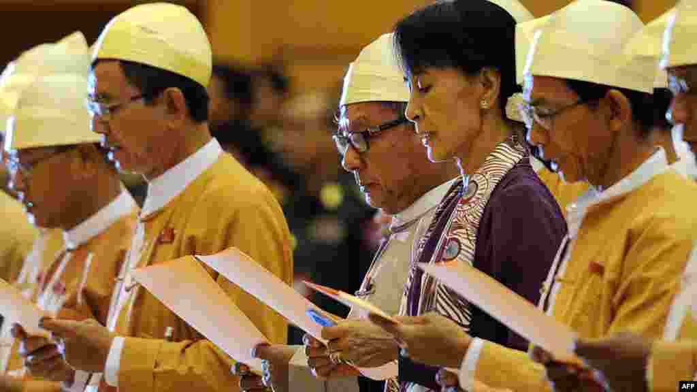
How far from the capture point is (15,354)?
8.99 meters

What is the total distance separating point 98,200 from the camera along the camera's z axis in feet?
28.0

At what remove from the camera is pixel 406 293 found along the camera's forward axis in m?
5.49

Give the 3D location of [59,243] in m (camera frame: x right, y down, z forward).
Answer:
(-1.11, 0.18, 9.45)

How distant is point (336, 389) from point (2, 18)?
44.5 ft

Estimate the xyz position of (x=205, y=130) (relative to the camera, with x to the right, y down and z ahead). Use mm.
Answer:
(-424, -194, 7276)

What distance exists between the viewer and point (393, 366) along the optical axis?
5584mm

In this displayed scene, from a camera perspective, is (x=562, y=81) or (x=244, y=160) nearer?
(x=562, y=81)

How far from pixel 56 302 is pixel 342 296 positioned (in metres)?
4.01

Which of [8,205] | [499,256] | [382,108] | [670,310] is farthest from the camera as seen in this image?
[8,205]

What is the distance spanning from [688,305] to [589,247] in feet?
1.76

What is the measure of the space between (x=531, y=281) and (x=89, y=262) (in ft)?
11.6

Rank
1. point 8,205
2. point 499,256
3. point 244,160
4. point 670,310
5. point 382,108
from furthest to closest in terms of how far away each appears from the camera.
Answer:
point 244,160
point 8,205
point 382,108
point 499,256
point 670,310

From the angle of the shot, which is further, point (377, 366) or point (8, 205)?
point (8, 205)

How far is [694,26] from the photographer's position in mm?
4479

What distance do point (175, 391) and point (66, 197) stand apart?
2.14m

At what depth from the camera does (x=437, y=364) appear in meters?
4.55

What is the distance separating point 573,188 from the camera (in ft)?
22.4

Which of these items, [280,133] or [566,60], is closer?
[566,60]

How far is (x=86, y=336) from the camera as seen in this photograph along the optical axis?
21.4ft

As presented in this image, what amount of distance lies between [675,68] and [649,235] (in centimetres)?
32

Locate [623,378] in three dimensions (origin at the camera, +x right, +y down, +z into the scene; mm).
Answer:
(437, 290, 3902)

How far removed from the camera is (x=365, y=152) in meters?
6.24
